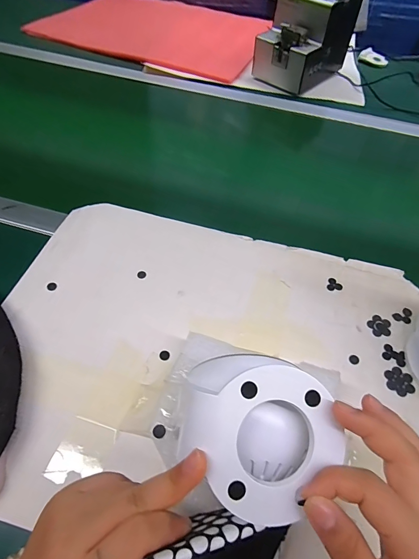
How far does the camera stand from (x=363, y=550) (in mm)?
162

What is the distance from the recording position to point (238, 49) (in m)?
0.826

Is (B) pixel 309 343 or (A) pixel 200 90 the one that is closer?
(B) pixel 309 343

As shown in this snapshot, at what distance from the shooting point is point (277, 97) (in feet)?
2.335

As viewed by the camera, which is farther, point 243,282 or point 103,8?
point 103,8

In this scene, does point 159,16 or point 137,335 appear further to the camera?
point 159,16

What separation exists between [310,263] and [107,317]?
0.255 m

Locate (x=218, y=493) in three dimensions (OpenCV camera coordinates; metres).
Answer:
(0.005, 0.118, 0.181)

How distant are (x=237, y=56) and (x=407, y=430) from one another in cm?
87.2

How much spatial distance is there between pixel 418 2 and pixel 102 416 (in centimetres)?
118.0

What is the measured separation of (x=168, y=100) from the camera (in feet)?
3.844

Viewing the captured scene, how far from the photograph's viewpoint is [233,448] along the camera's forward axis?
0.611 ft

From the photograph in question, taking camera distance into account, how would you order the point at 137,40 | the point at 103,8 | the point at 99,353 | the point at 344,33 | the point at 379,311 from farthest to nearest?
1. the point at 103,8
2. the point at 137,40
3. the point at 344,33
4. the point at 379,311
5. the point at 99,353

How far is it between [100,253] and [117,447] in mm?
227

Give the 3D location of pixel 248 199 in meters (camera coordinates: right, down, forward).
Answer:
(0.155, -0.315, 1.295)

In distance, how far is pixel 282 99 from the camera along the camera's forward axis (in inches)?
27.92

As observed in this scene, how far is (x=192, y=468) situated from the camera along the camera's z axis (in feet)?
0.577

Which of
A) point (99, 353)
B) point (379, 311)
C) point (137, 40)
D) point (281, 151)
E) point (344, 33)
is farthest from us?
point (281, 151)

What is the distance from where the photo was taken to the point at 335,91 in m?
0.716

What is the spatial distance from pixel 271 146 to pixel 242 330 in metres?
0.994

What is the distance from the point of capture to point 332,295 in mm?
394

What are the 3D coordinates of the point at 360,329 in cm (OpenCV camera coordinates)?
(17.1, 5.6, 36.8)

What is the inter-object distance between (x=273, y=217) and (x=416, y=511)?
121.9cm
